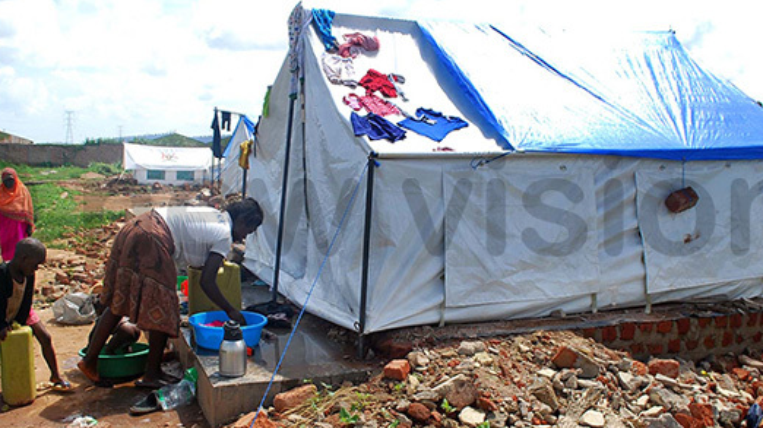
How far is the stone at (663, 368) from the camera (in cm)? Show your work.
Edges: (646, 365), (680, 369)
Real span: about 24.7 cm
Span in pixels = sqrt((680 - 646)^2 + (369 - 365)^2) = 34 px
Focal length: about 650 px
Depth = focal length * real span / span in pixels = 650 * 24.7 / 34 = 472.2 cm
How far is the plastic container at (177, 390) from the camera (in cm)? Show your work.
Edges: (157, 402), (197, 373)
Real span: about 34.0 cm
Span in pixels = sqrt((197 - 157)^2 + (402 - 373)^2) = 49 px
Depth = focal length * real span / span in pixels = 650 * 34.0 / 49 = 451.0 cm
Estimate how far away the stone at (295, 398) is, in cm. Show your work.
Edges: (273, 406), (318, 389)
Real span: about 30.0 cm
Span in pixels = sqrt((318 - 273)^2 + (406 - 389)^2) = 48 px
Depth = focal length * real span / span in pixels = 650 * 30.0 / 48 = 406.2 cm
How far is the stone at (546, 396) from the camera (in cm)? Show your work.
Edges: (530, 387), (559, 407)
Real span: about 21.6 cm
Span in pixels = sqrt((559 - 530)^2 + (407 - 387)^2) = 35 px
Depth = focal length * real span / span in pixels = 650 * 21.6 / 35 = 401.1 cm
